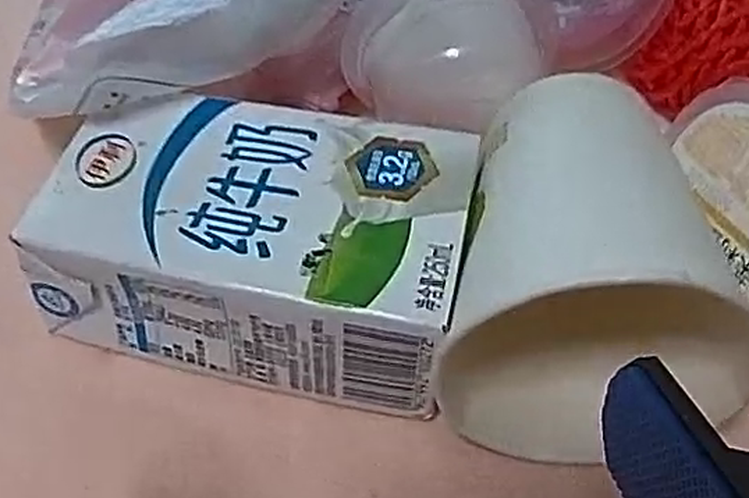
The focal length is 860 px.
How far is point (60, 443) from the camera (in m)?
0.203
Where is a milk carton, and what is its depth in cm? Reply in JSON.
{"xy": [269, 246], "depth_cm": 19.4}
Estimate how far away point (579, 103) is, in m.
0.207
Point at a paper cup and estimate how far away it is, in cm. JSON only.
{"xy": [593, 259], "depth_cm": 15.7}
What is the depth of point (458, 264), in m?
0.187
